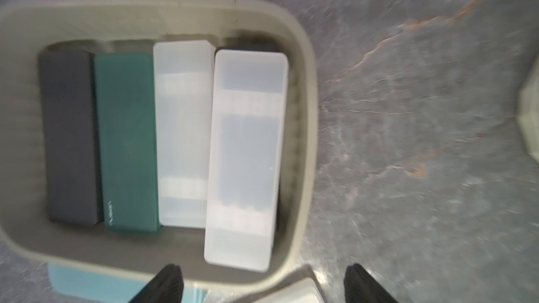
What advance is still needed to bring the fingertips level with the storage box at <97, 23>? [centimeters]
Something like 18.3 centimeters.
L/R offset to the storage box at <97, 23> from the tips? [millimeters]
My estimate is 166 millimeters to the left.
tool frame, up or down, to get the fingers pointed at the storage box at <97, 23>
Move up.
